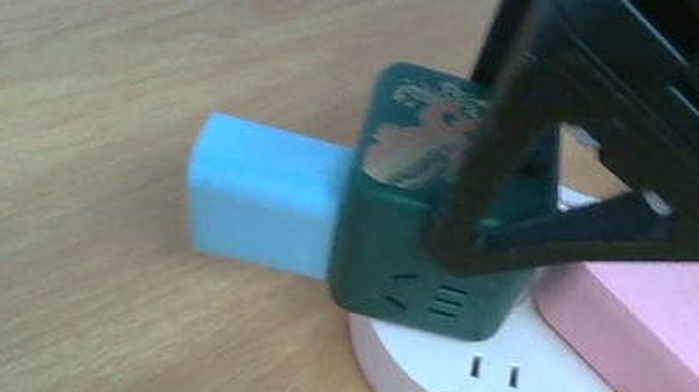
Operator: Splitting the picture with one vertical line so the dark green socket block at (426, 110) and the light blue plug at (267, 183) land on different sides, which side gets the dark green socket block at (426, 110): left or right?
[A] right
[B] left
Robot: A
Operator: Scanning the photo from the right edge inward, does the dark green socket block at (426, 110) show up later than the light blue plug?
[A] no
[B] yes
Robot: A
